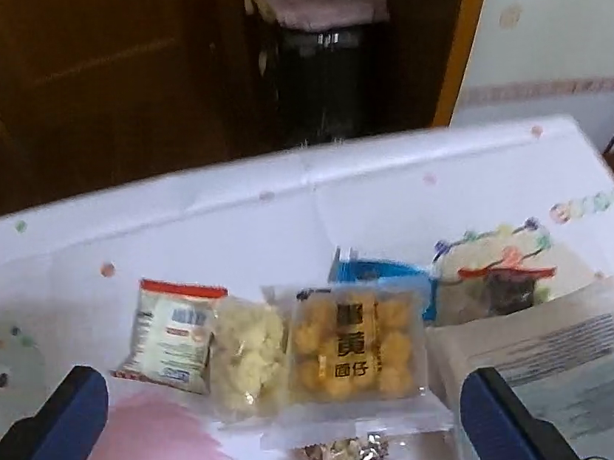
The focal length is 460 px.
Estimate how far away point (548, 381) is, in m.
0.23
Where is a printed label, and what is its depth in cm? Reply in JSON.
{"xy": [576, 375], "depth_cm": 22.9}
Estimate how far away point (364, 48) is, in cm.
99.6
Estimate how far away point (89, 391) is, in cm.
9.5
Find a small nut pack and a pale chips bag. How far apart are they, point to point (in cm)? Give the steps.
Small nut pack: pixel (343, 452), depth ≈ 25.7 cm
Pale chips bag: pixel (248, 356), depth ≈ 27.6 cm
Offset across the image ≈ 8.2 cm
Depth offset = 27.6 − 25.7 = 1.9 cm
Distance = √(offset across the image² + depth offset²) = √(8.2² + 1.9²) = 8.4 cm
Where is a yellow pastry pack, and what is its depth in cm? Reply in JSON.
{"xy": [355, 345], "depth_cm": 26.4}
